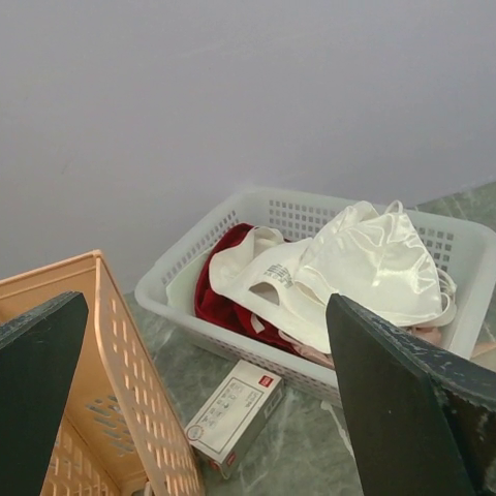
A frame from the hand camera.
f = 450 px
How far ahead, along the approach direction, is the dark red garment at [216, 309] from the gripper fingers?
0.211 meters
